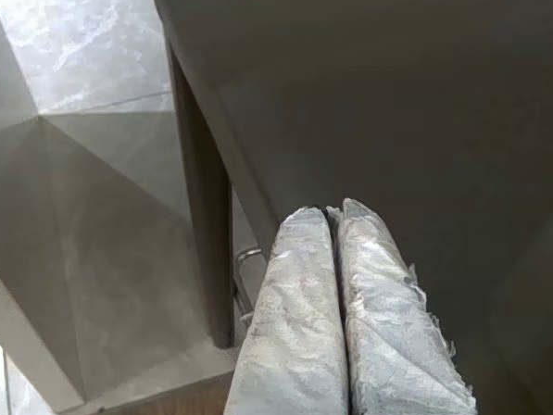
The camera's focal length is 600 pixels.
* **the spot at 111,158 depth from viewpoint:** 108.8 cm
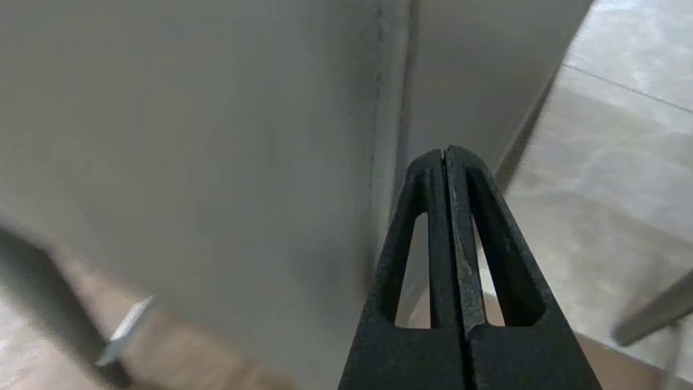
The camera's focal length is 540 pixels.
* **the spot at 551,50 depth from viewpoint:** 35.0 cm
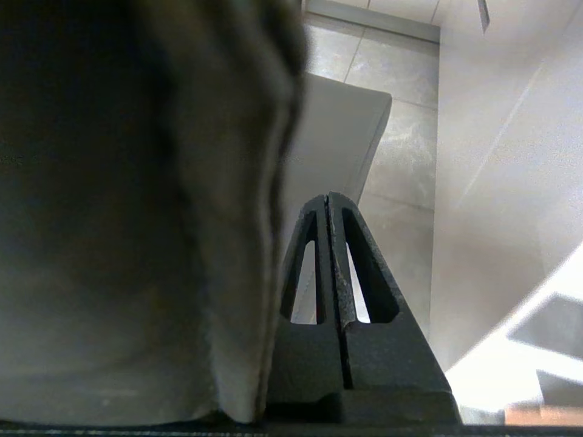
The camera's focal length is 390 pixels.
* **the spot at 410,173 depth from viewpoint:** 123.8 cm
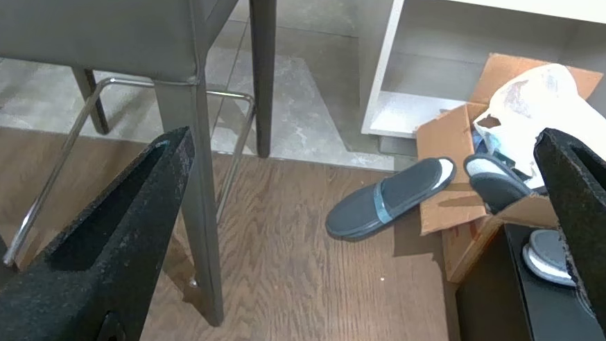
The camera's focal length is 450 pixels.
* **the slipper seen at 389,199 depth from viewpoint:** 87.7 cm
